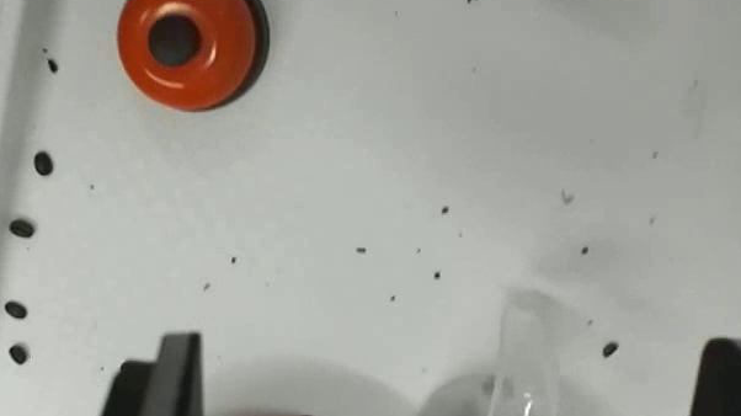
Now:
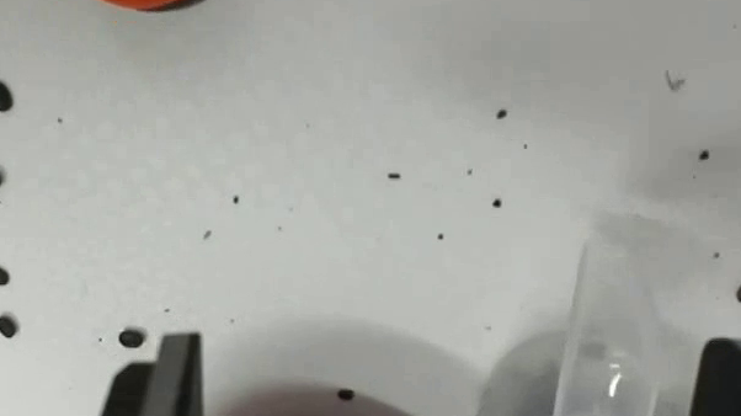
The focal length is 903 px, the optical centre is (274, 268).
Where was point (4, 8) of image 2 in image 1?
[56, 95]
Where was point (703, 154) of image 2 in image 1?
[584, 250]
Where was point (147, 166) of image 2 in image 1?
[162, 229]
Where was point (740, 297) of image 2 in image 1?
[605, 353]
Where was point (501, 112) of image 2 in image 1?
[444, 209]
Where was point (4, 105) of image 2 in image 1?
[45, 170]
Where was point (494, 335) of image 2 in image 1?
[426, 376]
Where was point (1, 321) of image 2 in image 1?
[15, 350]
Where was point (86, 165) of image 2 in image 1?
[111, 224]
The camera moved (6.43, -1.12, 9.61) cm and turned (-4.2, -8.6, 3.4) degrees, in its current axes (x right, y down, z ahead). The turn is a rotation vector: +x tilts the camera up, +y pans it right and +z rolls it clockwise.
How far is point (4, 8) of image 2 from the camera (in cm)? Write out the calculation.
Match in image 1: (56, 95)
Lens distortion: small
Without the rotation = (56, 95) rotated by (4.2, 8.6, -3.4) degrees = (181, 40)
Shift in x = 181 - 4 = 177 px
Pixels from centre = 181 - 274 = -93 px
Depth = (focal length · move right - pixels from centre · move ahead) / shift = (903 · 6.43 - (-93) · 9.61) / 177 = (5806.29 - (-893.73)) / 177 = 6700.02 / 177 = 37.9 cm
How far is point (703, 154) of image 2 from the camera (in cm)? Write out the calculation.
Match in image 1: (584, 250)
Lens distortion: small
Without the rotation = (584, 250) rotated by (4.2, 8.6, -3.4) degrees = (743, 156)
Shift in x = 743 - 703 = 40 px
Pixels from centre = 743 - 274 = 469 px
Depth = (focal length · move right - pixels from centre · move ahead) / shift = (903 · 6.43 - 469 · 9.61) / 40 = (5806.29 - 4507.09) / 40 = 1299.2 / 40 = 32.5 cm
